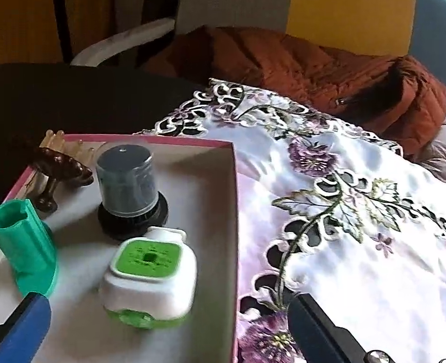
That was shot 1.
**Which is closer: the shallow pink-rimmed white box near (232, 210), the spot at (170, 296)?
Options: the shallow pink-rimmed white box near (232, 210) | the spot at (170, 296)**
the spot at (170, 296)

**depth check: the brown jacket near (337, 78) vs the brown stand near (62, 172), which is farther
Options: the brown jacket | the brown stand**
the brown jacket

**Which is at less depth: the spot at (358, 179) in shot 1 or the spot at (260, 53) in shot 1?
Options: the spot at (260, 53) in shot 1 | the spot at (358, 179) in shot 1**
the spot at (358, 179) in shot 1

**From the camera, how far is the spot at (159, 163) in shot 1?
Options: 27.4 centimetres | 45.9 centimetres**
27.4 centimetres

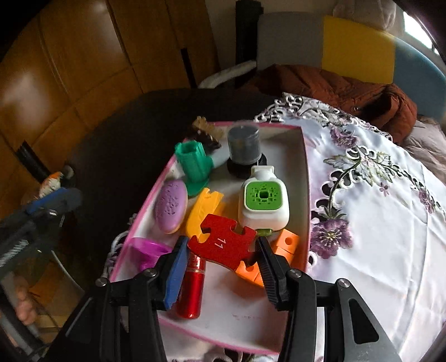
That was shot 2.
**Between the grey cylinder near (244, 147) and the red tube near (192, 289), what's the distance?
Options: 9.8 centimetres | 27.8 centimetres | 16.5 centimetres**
16.5 centimetres

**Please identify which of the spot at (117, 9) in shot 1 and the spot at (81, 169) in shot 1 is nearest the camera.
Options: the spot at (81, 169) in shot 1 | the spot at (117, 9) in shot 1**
the spot at (81, 169) in shot 1

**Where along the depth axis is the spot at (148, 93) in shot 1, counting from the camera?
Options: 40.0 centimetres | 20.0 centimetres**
40.0 centimetres

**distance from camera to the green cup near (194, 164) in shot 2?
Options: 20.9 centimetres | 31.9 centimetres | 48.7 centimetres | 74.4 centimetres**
20.9 centimetres

